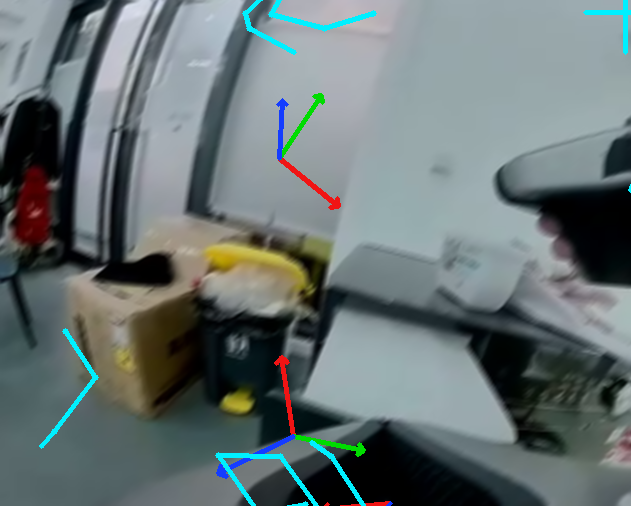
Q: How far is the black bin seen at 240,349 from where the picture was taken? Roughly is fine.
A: The black bin seen at 240,349 sits about 980 mm away.
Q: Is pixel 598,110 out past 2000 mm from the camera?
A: no
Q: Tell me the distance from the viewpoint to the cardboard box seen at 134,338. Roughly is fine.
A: The depth is 848 mm.
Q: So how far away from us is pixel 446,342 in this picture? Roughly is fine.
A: It's about 277 mm away.
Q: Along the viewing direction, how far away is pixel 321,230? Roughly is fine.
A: That's 1570 mm.
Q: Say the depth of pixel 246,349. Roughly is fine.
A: 975 mm or so.
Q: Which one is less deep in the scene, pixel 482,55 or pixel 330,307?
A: That would be pixel 330,307.
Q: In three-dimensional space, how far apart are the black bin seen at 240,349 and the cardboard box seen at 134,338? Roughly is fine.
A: ~377 mm
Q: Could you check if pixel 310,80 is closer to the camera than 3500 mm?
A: yes
